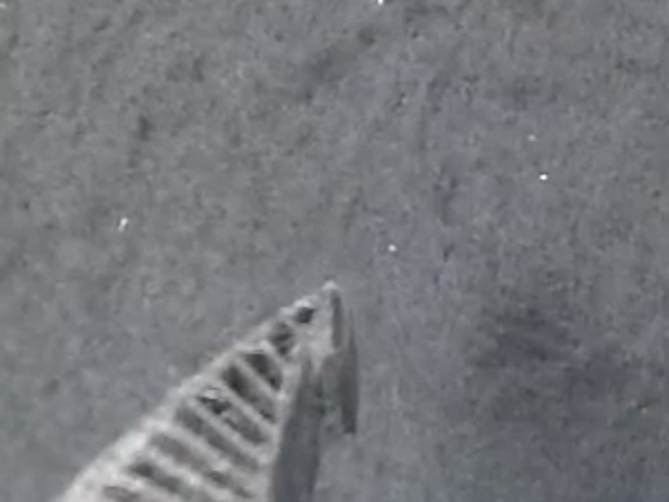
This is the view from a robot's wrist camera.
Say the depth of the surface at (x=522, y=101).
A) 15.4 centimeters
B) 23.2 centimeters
A
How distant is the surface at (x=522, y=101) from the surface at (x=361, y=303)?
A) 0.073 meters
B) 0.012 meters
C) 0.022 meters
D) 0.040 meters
D
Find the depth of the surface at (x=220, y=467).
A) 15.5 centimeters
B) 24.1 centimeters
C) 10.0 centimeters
C
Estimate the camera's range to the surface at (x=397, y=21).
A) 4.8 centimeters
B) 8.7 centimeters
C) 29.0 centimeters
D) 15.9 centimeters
D
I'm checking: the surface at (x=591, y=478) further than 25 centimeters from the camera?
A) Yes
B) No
B
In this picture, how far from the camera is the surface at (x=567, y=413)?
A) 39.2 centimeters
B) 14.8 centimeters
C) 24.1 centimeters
B
